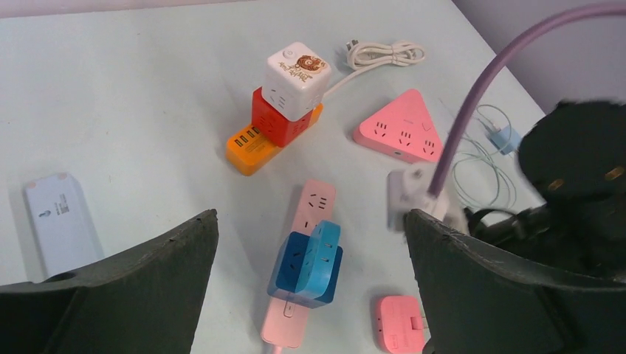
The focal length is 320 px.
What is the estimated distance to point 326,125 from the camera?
0.508 meters

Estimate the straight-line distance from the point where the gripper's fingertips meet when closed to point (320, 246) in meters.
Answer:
0.125

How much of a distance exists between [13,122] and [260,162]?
0.300 meters

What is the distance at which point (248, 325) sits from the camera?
0.354 m

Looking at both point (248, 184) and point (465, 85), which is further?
point (465, 85)

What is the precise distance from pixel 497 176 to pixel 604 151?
0.445m

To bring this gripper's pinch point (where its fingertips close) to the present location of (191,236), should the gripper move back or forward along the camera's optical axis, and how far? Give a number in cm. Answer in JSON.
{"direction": "back", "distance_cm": 3.3}

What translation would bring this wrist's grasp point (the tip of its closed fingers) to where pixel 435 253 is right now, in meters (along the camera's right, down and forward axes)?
(0.045, 0.008, -0.035)

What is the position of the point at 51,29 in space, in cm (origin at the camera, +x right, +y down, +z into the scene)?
(-37.9, -21.2, 45.1)

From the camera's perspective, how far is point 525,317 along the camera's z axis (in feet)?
0.214

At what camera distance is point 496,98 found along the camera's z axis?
2.154 feet

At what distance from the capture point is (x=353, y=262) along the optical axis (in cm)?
41.9

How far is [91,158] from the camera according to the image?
388 mm

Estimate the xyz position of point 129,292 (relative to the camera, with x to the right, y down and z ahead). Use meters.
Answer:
(-0.046, 0.029, 0.078)

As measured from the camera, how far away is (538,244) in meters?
0.209

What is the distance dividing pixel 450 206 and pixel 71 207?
370 mm

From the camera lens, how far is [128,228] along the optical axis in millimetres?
365

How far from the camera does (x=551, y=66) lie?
2.241 ft

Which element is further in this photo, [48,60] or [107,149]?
[48,60]

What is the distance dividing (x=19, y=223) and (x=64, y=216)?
0.190 feet

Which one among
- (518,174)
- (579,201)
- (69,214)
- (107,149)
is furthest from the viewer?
(518,174)

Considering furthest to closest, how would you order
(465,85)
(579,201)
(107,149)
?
1. (465,85)
2. (107,149)
3. (579,201)

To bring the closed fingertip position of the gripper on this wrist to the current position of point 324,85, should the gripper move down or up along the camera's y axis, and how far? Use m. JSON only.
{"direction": "up", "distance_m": 0.123}

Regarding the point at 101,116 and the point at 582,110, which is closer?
the point at 582,110

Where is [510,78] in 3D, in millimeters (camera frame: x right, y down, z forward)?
(434, -220, 700)

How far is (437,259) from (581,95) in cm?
77.0

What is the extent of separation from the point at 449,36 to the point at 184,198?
661mm
